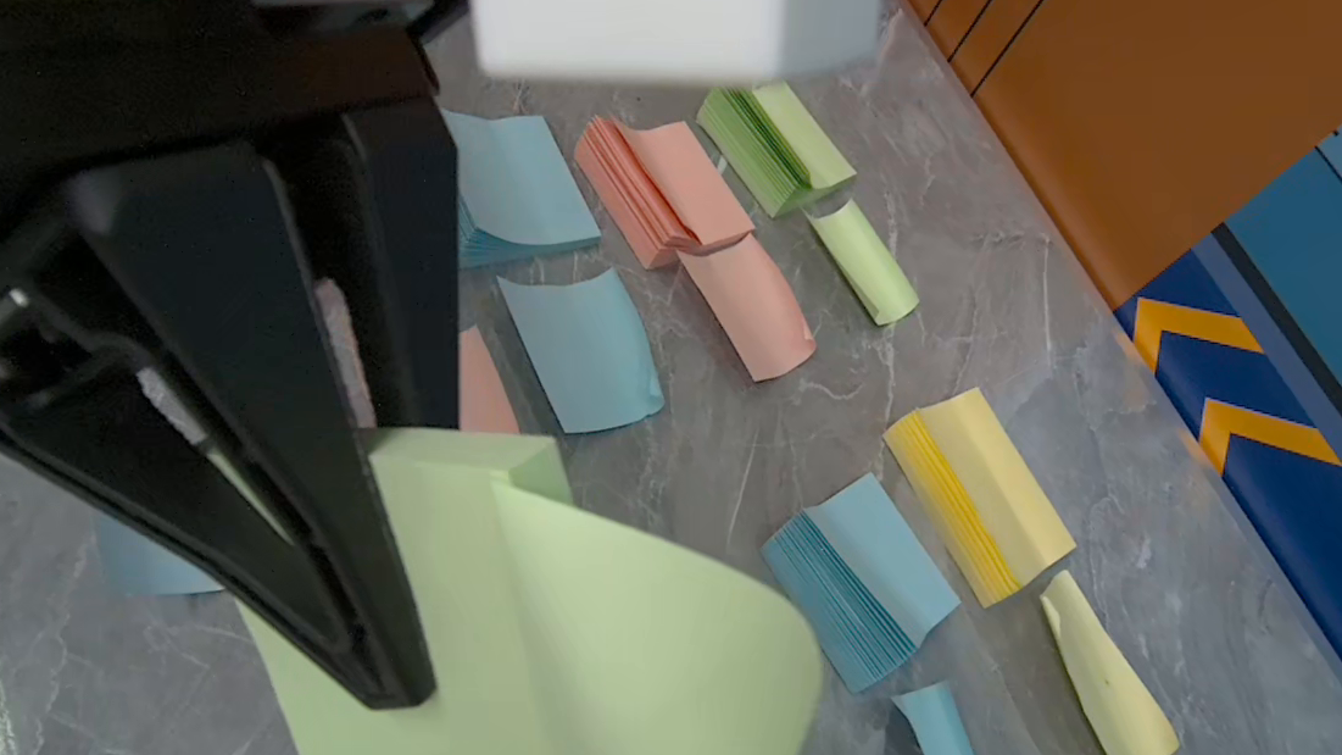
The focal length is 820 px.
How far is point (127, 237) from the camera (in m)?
0.084
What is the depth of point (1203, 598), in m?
0.504
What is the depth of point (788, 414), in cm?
43.5
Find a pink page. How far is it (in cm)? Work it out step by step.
Position in the image: (750, 295)
Edges: (721, 250), (793, 367)
Size in pixels = sqrt((793 - 721)^2 + (367 - 250)^2) = 137 px
Real size: about 7.5 cm
Distance = focal length * real size / size in pixels = 820 * 7.5 / 137 = 44.9 cm
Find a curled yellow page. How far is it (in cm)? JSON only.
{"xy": [1123, 712], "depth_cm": 43.4}
